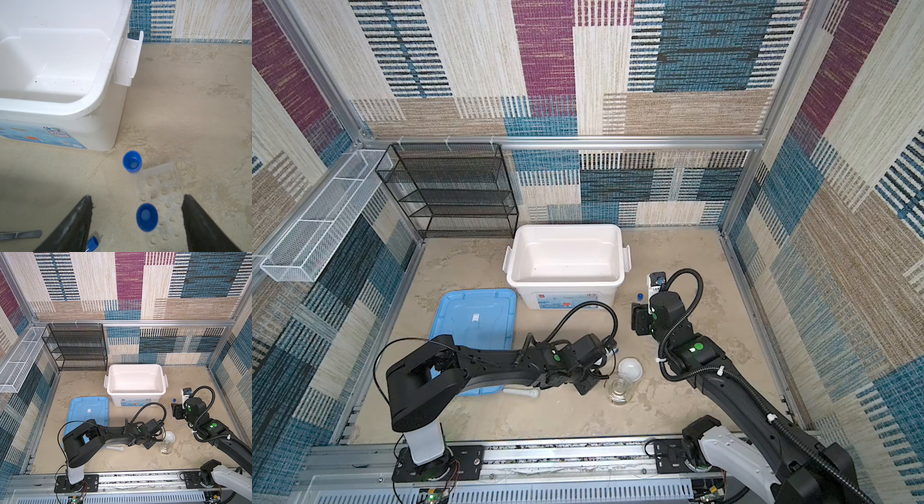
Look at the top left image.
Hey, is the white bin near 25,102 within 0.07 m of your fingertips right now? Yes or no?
no
